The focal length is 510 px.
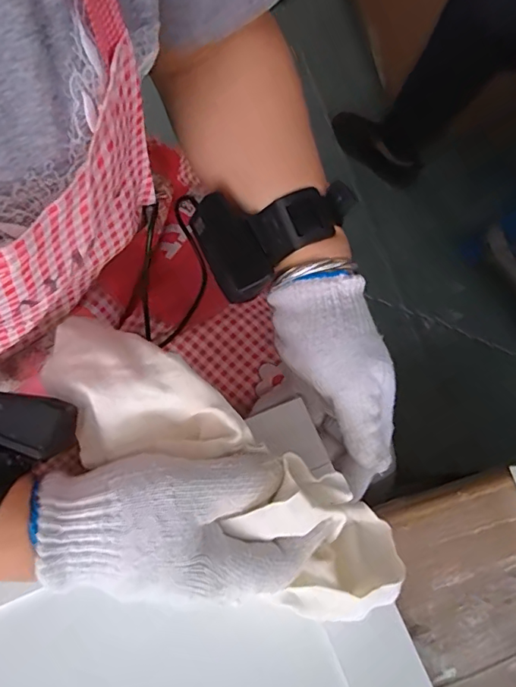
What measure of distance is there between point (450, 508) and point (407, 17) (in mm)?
1280

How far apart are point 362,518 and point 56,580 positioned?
167 mm

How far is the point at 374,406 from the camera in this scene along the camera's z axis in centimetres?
32.1

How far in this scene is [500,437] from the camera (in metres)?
1.154

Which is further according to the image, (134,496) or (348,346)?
(348,346)

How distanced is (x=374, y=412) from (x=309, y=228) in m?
0.126

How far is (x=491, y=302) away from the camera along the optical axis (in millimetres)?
1269

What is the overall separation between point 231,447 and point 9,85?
0.631ft

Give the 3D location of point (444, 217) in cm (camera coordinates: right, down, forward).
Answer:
(48.8, -33.1, 132.6)

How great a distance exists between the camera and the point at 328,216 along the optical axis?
13.12 inches

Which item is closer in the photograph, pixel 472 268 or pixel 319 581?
pixel 319 581

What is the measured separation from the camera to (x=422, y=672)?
31.4 cm

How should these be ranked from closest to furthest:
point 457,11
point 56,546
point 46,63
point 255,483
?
1. point 46,63
2. point 56,546
3. point 255,483
4. point 457,11

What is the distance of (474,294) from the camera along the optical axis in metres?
1.281

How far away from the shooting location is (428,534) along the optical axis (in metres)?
0.355

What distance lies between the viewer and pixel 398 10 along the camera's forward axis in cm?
125.5

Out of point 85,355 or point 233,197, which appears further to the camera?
point 233,197

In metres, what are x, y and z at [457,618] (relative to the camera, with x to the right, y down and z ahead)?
(0.132, 0.182, 0.334)

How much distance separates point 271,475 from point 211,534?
0.044 m

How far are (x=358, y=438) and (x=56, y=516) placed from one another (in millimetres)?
177

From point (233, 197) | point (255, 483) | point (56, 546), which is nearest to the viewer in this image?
point (56, 546)

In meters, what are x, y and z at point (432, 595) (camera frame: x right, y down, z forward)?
(0.117, 0.169, 0.339)

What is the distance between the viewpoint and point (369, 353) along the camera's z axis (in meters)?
0.313
